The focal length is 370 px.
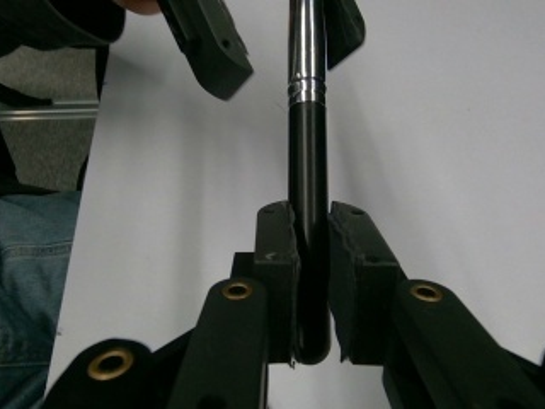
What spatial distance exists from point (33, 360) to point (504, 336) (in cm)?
31.2

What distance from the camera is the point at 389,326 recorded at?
0.075 metres

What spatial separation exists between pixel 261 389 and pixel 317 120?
0.073 m

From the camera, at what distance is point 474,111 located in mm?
305

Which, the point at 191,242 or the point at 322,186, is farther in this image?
the point at 191,242

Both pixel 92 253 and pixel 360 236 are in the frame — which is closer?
pixel 360 236

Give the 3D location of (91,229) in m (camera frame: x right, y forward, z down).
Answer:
(-0.112, 0.228, 0.015)

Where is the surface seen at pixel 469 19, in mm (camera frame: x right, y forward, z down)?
(206, 386, -194)

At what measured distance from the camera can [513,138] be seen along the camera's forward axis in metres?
0.288

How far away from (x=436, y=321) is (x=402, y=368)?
0.52 inches

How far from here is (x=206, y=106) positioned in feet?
0.961

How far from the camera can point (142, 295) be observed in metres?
0.205

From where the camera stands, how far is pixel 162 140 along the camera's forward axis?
271 mm

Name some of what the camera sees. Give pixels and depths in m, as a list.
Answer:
- brush handle (309, 171): 0.100 m

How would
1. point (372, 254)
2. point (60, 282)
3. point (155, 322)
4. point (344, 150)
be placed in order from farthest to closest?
point (60, 282)
point (344, 150)
point (155, 322)
point (372, 254)

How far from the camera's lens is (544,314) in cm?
20.8

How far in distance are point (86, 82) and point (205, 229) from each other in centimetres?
126.3

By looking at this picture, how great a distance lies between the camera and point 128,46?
13.09 inches
